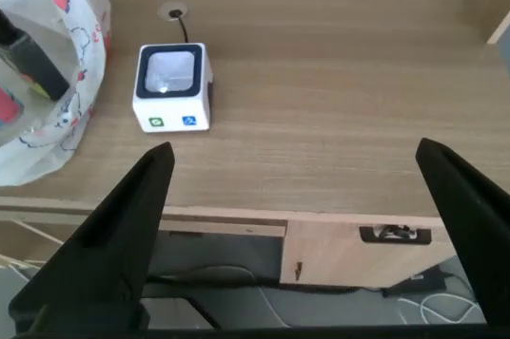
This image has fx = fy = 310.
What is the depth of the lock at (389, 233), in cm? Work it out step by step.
Actual size: about 10.8 cm
Edge pixels: (359, 233), (430, 235)
Size in pixels = sqrt((430 - 359)^2 + (235 - 233)^2) = 71 px
Depth = focal length * actual size / size in pixels = 310 * 10.8 / 71 = 47.2 cm
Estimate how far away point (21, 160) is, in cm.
37.3
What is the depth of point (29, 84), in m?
0.458
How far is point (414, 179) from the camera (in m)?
0.418
